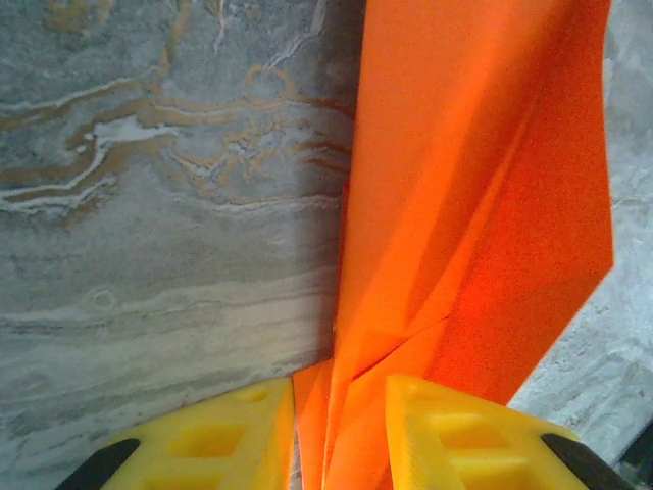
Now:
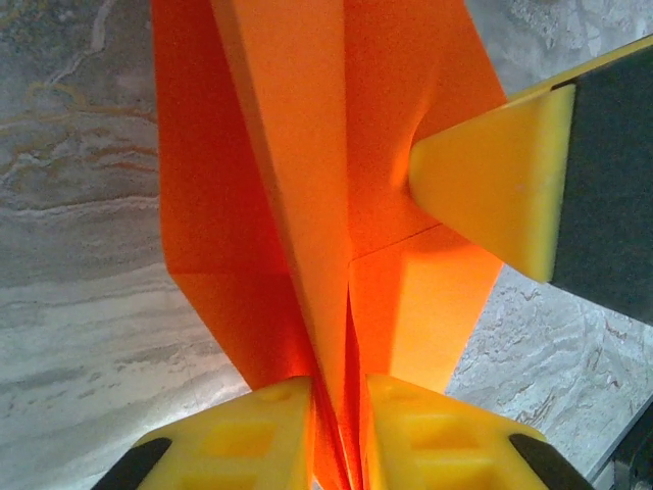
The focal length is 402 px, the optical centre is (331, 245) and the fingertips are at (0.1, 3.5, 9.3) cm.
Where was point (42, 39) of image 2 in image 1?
[270, 16]
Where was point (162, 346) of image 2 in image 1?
[314, 349]
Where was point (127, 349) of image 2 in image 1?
[285, 352]
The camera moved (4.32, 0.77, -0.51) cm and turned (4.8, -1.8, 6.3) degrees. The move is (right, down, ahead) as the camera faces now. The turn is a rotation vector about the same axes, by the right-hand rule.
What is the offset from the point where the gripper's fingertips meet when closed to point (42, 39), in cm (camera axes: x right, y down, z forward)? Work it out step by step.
In image 1: (270, 16)
Lens distortion: small
Corrected for the turn = (270, 16) rotated by (-4.8, 1.8, -6.3) degrees = (263, 66)
Parallax in x = 263 − 42 = 221 px
Pixels from centre = 263 − 331 = -68 px
Depth = (focal length × move right − pixels from centre × move ahead) ÷ parallax = (402 × 4.32 − (-68) × (-0.51)) ÷ 221 = (1736.64 − 34.68) ÷ 221 = 1701.96 ÷ 221 = 7.7 cm
Right of the camera = (x − centre x) × depth ÷ focal length = (42 − 331) × 7.7 ÷ 402 = -5.5 cm
Down from the camera = (y − centre y) × depth ÷ focal length = (39 − 245) × 7.7 ÷ 402 = -3.9 cm
Offset = (right, down, depth) − fingertips = (-5.5, -3.9, 7.7) − (0.1, 3.5, 9.3) = (-5.6, -7.4, -1.6) cm
If I closed now, would that point be between the fingertips? no
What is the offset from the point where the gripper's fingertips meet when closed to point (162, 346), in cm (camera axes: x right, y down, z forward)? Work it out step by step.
In image 1: (314, 349)
Lens distortion: small
Corrected for the turn = (314, 349) rotated by (-4.8, 1.8, -6.3) degrees = (340, 386)
Parallax in x = 340 − 162 = 178 px
Pixels from centre = 340 − 331 = 9 px
Depth = (focal length × move right − pixels from centre × move ahead) ÷ parallax = (402 × 4.32 − 9 × (-0.51)) ÷ 178 = (1736.64 − (-4.59)) ÷ 178 = 1741.23 ÷ 178 = 9.8 cm
Right of the camera = (x − centre x) × depth ÷ focal length = (162 − 331) × 9.8 ÷ 402 = -4.1 cm
Down from the camera = (y − centre y) × depth ÷ focal length = (346 − 245) × 9.8 ÷ 402 = 2.5 cm
Offset = (right, down, depth) − fingertips = (-4.1, 2.5, 9.8) − (0.1, 3.5, 9.3) = (-4.2, -1.0, 0.5) cm
If I closed now, would that point be between the fingertips? maybe
